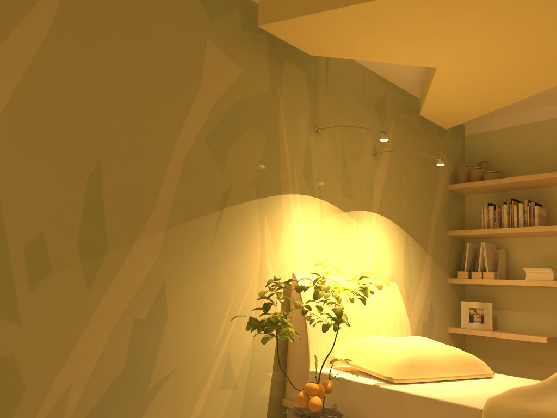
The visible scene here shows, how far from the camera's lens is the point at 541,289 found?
12.4ft

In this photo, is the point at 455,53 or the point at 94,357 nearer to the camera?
the point at 94,357

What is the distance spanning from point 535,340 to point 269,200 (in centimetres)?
228

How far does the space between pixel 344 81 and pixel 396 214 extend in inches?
41.1

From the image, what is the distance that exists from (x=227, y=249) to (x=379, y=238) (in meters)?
1.35

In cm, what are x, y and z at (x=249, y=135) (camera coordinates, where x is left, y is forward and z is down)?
(16, 265, -40)

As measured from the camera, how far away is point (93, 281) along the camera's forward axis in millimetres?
2002

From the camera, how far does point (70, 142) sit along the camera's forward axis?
6.51 feet

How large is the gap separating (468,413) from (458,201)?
2.67 metres

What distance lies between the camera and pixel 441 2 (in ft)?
7.40

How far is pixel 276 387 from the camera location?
2643mm

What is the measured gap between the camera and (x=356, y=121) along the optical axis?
333 centimetres

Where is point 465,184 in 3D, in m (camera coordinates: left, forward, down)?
(-1.58, 4.06, -0.21)

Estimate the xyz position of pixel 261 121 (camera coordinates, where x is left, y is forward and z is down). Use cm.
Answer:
(9, 273, -50)

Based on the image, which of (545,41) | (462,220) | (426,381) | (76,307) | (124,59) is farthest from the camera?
(462,220)

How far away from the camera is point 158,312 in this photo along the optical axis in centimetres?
219

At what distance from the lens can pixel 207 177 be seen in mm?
2440

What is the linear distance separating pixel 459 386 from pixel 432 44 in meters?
1.77

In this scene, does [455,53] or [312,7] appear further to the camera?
[455,53]

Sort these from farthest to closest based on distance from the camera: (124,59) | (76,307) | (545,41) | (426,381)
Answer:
1. (545,41)
2. (426,381)
3. (124,59)
4. (76,307)

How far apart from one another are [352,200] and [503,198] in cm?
167

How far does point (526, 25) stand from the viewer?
239cm
